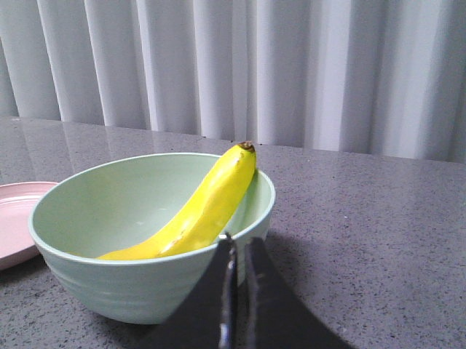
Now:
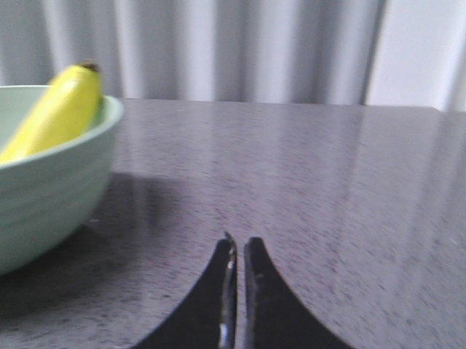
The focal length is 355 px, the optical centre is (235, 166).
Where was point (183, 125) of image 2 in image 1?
[310, 178]
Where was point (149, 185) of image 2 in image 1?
[283, 244]
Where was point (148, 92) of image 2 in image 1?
[276, 138]
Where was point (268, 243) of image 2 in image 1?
[402, 333]
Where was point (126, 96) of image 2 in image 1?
[256, 140]
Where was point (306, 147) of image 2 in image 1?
[443, 219]
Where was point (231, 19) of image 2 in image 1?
[365, 75]
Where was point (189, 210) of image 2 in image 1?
[321, 279]
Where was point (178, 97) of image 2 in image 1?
[303, 144]
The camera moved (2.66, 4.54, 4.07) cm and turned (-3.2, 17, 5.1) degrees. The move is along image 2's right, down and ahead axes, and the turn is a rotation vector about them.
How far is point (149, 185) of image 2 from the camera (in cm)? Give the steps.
In image 1: (283, 244)
Lens distortion: small
Corrected for the turn = (283, 244) rotated by (3.2, -17, -5.1) degrees = (183, 224)
Parallax in y = 224 - 185 = 39 px
Pixels from centre = 224 - 166 = 58 px
Depth = (focal length * move down - pixels from centre * move ahead) / parallax = (355 * 4.54 - 58 * 4.07) / 39 = (1611.7 - 236.06) / 39 = 1375.64 / 39 = 35.3 cm
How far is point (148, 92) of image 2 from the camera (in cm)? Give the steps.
In image 1: (276, 138)
Lens distortion: small
Corrected for the turn = (276, 138) rotated by (3.2, -17, -5.1) degrees = (166, 119)
Parallax in y = 119 - 92 = 27 px
Pixels from centre = 119 - 166 = -47 px
Depth = (focal length * move down - pixels from centre * move ahead) / parallax = (355 * 4.54 - (-47) * 4.07) / 27 = (1611.7 - (-191.29)) / 27 = 1802.99 / 27 = 66.8 cm
